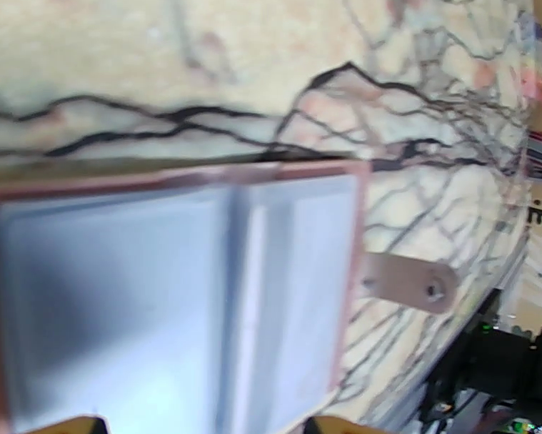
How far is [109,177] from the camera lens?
106 millimetres

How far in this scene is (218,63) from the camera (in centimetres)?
12.7

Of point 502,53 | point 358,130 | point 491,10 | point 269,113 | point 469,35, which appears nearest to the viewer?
point 269,113

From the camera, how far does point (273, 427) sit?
0.17m

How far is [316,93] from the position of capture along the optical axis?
16.3 cm

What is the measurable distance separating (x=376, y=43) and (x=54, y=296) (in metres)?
0.16

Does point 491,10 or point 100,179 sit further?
point 491,10

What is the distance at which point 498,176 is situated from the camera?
40.2 centimetres

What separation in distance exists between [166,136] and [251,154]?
0.03m

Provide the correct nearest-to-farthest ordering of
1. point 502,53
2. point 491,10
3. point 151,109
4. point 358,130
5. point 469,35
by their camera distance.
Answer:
point 151,109 < point 358,130 < point 469,35 < point 491,10 < point 502,53

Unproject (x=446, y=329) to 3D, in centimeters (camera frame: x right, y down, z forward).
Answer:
(14.4, 9.0, 35.8)

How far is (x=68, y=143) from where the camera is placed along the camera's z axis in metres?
0.10

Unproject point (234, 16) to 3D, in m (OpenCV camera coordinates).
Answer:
(-0.009, -0.057, 0.127)

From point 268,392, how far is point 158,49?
0.377 ft

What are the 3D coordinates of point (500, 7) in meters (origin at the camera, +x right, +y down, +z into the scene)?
(0.215, -0.183, 0.359)

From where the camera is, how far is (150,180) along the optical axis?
0.11 m

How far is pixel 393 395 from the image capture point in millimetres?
291

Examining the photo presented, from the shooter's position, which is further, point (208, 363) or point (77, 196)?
point (208, 363)

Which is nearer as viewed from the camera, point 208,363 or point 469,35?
point 208,363

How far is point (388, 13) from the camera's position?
0.638 ft

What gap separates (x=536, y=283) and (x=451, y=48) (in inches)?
21.54

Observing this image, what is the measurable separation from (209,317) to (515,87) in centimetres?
43.4

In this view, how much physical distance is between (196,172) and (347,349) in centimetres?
13.2
